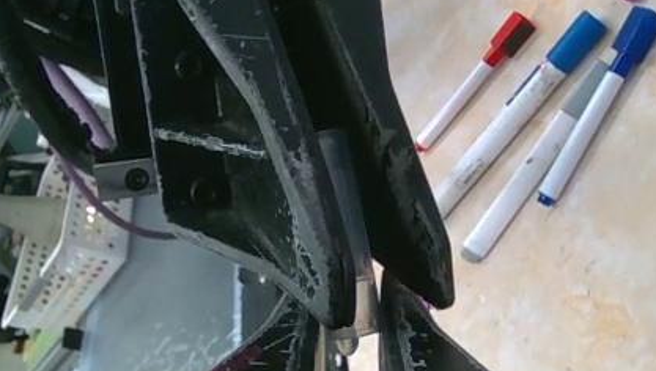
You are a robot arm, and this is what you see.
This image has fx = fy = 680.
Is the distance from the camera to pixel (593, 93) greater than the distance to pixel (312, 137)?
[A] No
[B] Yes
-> B
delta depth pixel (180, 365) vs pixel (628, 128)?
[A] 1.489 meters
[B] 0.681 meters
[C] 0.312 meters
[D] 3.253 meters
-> C
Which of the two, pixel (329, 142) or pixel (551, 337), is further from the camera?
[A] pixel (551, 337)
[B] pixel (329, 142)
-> A
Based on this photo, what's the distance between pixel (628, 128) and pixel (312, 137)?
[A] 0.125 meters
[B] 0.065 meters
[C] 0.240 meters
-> C
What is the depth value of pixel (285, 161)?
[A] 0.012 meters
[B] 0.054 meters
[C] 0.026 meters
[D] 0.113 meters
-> D
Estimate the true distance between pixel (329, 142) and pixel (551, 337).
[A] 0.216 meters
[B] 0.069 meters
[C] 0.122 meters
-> A
